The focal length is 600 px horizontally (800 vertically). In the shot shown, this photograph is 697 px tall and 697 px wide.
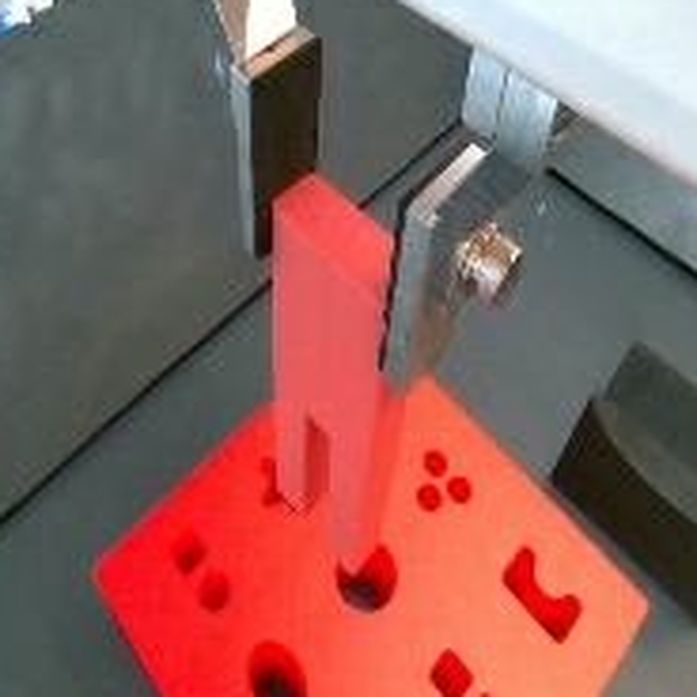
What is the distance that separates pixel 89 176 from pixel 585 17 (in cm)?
40.7

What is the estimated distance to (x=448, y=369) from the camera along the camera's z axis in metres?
0.48

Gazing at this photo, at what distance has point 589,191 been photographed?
589 mm

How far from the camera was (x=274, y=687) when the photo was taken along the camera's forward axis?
13.26 inches

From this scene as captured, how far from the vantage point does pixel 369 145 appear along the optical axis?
0.56m

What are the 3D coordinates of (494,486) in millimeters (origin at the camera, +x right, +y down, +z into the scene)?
(90, 65, 372)

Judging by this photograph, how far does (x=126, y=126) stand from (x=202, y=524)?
231 millimetres

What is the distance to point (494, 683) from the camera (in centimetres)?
31.2

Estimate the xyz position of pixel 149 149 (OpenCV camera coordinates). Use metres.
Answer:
(-0.148, -0.111, 0.439)

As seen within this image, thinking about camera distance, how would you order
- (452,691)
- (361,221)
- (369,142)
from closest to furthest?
(361,221), (452,691), (369,142)

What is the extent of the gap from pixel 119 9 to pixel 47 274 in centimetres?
15.7

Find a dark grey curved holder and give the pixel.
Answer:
[683, 479]

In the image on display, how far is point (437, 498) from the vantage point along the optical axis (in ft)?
1.22

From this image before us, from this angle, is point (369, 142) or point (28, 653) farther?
point (369, 142)

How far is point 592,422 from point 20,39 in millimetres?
426

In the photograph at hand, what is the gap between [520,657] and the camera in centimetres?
32.0

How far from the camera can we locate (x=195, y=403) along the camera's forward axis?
1.450ft

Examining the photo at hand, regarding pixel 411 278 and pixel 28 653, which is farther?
pixel 28 653
